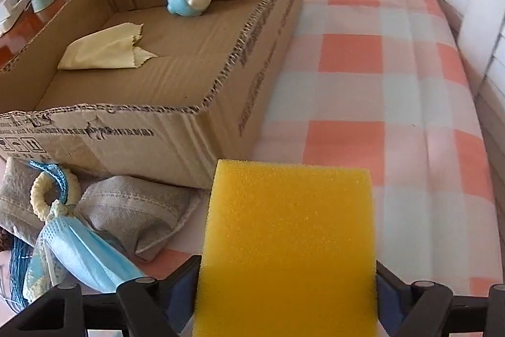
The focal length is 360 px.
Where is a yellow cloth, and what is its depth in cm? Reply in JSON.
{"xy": [109, 47], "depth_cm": 30.3}
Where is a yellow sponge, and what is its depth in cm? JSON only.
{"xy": [286, 289], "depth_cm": 12.2}
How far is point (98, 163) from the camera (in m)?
0.22
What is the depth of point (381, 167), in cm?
22.8
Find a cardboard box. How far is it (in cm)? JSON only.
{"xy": [163, 121], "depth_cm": 17.2}
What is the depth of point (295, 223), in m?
0.14
